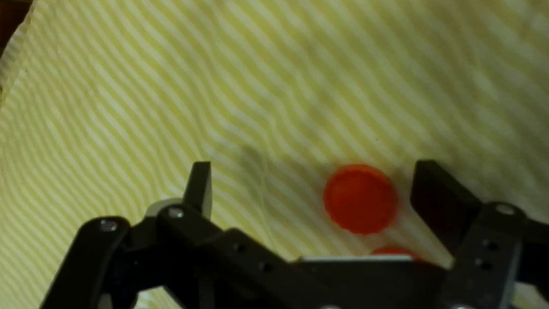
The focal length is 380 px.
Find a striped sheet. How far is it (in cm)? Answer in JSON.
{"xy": [283, 59], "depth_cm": 16.7}
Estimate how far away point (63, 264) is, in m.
0.09
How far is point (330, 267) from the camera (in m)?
0.09
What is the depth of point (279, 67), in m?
0.17
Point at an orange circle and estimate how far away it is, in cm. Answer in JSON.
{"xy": [361, 199], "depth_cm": 15.8}
